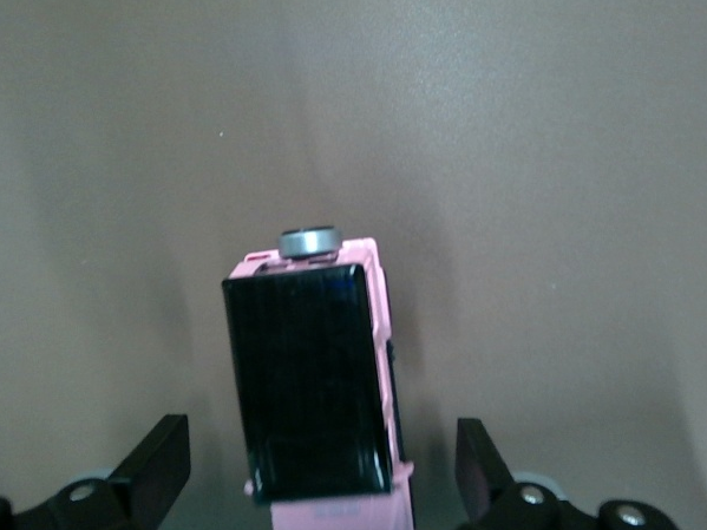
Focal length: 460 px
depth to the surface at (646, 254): 16.0 cm
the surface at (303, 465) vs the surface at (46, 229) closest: The surface at (303, 465)
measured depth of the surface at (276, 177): 16.7 cm
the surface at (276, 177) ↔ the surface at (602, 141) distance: 11.7 cm
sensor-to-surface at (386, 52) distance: 16.2 cm
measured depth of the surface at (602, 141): 15.9 cm
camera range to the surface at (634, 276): 16.1 cm
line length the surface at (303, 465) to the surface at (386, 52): 13.8 cm
